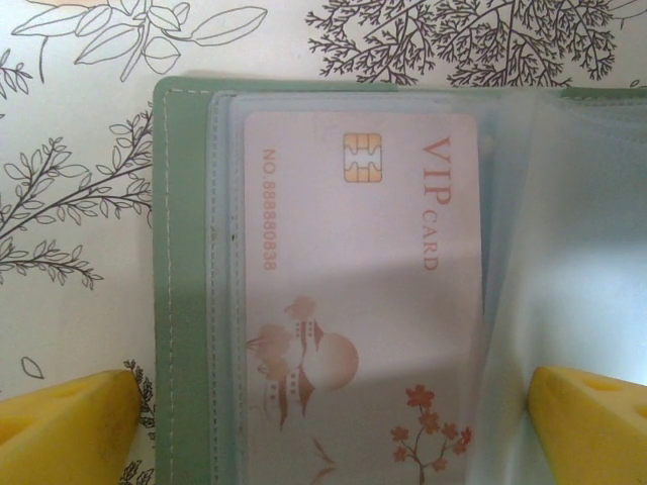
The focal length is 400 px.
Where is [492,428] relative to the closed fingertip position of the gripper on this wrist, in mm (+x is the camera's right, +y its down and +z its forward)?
(38, 10, 0)

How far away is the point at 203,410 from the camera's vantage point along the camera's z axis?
0.091 m

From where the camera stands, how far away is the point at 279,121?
9.2 centimetres

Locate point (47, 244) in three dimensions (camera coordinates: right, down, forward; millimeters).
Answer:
(-70, 0, 97)

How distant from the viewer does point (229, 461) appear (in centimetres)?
9.0

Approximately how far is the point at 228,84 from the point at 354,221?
0.157 feet

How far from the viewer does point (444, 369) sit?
0.301 feet

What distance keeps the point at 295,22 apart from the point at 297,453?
10.7 cm

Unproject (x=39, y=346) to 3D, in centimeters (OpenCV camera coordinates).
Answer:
(-7.0, 2.5, 9.5)

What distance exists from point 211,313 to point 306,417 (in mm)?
32

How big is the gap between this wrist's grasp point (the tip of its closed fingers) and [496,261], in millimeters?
50

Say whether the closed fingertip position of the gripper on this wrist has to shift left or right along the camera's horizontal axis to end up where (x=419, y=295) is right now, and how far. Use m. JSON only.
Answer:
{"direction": "right", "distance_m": 0.020}

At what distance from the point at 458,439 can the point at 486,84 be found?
8.9 cm

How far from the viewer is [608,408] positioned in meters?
0.071

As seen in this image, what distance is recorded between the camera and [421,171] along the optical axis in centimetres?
9.3

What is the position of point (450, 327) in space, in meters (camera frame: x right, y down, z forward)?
(0.029, 0.020, 0.092)

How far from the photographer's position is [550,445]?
3.45 inches

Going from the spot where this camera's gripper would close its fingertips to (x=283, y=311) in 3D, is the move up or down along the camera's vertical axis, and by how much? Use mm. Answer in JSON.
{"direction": "up", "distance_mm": 19}

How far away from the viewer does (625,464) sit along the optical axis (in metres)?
0.068

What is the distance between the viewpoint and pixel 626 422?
67 mm

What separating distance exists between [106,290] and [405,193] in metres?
0.077

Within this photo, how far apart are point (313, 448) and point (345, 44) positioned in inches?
3.94
